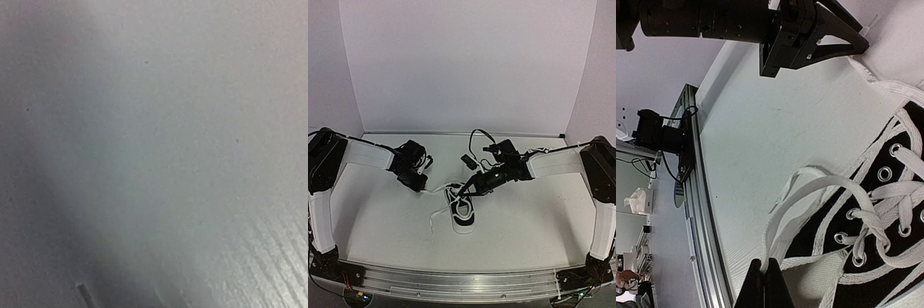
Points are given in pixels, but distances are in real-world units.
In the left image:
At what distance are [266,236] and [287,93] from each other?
0.038 m

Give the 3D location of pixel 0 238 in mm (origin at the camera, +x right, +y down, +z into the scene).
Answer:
(-42, 22, 96)

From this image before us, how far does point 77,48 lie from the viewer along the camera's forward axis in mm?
100

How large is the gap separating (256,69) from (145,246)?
54mm

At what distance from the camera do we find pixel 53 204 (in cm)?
9.6

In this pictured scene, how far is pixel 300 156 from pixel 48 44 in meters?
0.074

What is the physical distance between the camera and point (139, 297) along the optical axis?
9.3 cm

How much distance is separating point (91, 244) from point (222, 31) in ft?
0.215

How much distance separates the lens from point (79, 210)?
95mm

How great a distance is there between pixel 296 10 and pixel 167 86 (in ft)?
0.142

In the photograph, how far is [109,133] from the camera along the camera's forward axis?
0.318 ft

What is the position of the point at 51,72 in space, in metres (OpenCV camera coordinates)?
(-0.028, -0.022, 0.099)

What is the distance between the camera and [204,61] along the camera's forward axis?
97 millimetres

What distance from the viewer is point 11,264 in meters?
0.095

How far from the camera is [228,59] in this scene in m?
0.097

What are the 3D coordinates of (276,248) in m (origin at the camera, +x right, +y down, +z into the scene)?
(0.031, 0.024, 0.092)

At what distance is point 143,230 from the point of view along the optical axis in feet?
0.309
